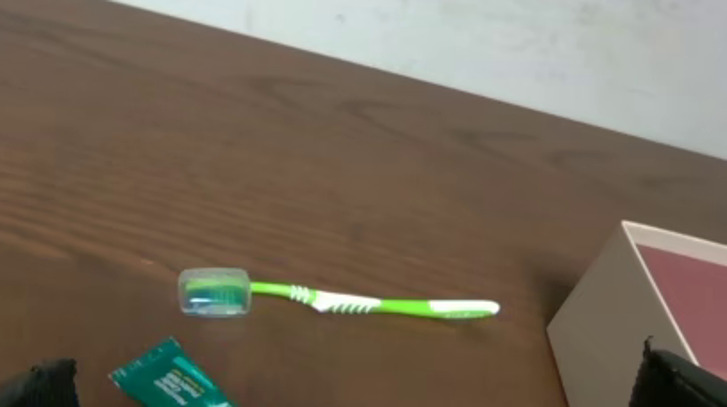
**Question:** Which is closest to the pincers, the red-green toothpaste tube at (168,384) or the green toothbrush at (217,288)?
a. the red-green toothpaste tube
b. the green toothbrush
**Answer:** a. the red-green toothpaste tube

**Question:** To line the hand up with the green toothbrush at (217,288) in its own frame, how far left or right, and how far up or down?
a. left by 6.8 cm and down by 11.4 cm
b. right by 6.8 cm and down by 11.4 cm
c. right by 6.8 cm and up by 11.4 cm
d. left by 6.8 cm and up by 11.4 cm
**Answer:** a. left by 6.8 cm and down by 11.4 cm

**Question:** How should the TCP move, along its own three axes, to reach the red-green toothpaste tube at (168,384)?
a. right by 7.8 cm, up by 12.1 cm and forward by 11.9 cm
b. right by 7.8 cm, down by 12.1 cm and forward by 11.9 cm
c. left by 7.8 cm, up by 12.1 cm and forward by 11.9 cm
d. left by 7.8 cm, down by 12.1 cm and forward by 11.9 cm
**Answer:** d. left by 7.8 cm, down by 12.1 cm and forward by 11.9 cm

